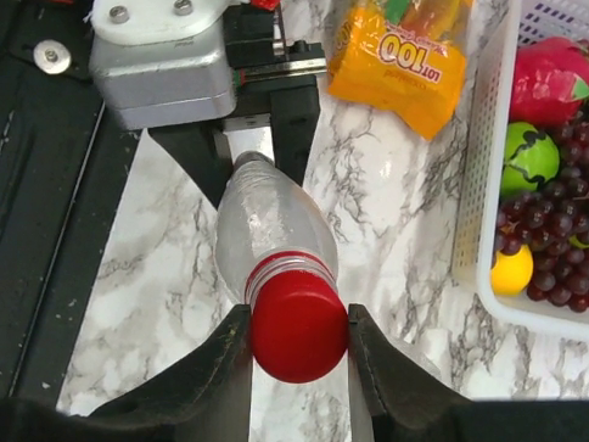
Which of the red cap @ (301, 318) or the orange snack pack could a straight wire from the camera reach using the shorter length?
the red cap

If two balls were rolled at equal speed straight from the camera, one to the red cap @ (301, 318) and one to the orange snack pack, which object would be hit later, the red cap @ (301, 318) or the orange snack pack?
the orange snack pack

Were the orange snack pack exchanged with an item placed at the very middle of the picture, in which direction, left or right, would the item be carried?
right

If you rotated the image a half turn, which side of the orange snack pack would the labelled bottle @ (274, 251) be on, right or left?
right

